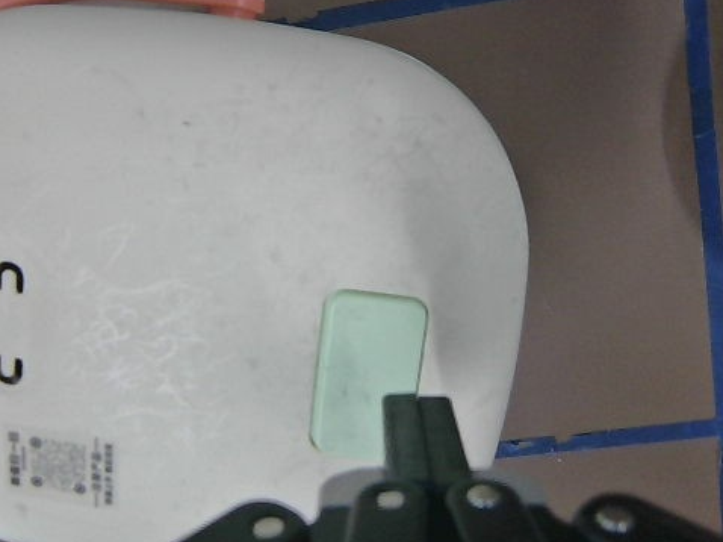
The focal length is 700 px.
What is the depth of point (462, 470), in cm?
12.5
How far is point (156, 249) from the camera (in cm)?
17.3
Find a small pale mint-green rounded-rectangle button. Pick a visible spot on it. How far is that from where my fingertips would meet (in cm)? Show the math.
Where the fingertips would meet: pixel (417, 443), depth ≈ 16.0 cm
Small pale mint-green rounded-rectangle button: pixel (372, 332), depth ≈ 17.3 cm
Ahead = object depth - fingertip depth = 17.3 - 16.0 = 1.3 cm
Right of the fingertips ≈ -1.0 cm
Down from the fingertips ≈ -2.2 cm
Total distance = √(ahead² + right² + down²) = √(1.3² + (-1.0)² + (-2.2)²) = 2.7 cm
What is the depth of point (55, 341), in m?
0.180
